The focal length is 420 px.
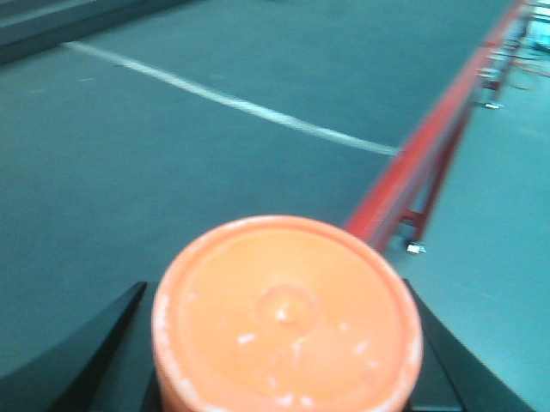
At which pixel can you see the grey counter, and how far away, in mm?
[173, 172], 666 mm

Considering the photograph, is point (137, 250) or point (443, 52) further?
point (443, 52)

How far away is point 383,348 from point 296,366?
19mm

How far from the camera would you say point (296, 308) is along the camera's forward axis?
0.092 m

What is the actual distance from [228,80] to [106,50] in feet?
1.194

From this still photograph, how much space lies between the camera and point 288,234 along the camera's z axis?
0.103 meters

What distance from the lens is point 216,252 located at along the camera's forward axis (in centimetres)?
9.9

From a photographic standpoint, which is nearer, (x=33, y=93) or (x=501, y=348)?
(x=33, y=93)

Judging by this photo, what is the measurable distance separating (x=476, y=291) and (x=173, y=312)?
5.028ft

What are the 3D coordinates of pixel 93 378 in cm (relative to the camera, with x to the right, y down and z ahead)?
(-3.3, 3.6, 8.1)

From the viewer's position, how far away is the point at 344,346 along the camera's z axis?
8.6 centimetres

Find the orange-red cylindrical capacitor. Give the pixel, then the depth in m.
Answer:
(288, 313), 0.091 m

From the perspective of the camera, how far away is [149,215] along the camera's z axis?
58.7cm

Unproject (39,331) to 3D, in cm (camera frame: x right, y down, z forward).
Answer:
(-21.4, 13.7, 40.2)

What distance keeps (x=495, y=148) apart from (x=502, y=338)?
107.3cm

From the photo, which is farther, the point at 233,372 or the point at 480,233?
the point at 480,233

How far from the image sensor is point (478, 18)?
4.132 feet

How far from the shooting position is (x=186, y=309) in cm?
9.0

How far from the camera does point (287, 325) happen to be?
89 millimetres
